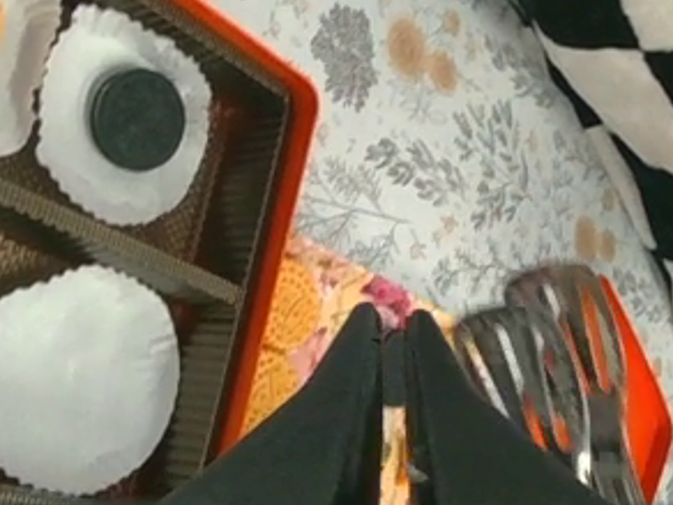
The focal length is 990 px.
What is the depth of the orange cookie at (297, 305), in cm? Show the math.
Physical size ≈ 4.5 cm
Edge pixels: (288, 348), (306, 265)
Apparent size = √((306 − 288)² + (348 − 265)²) = 85 px
Depth = focal length × physical size / apparent size = 990 × 4.5 / 85 = 52.4 cm
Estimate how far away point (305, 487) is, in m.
0.081
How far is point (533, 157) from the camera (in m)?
0.750
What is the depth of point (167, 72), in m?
0.458
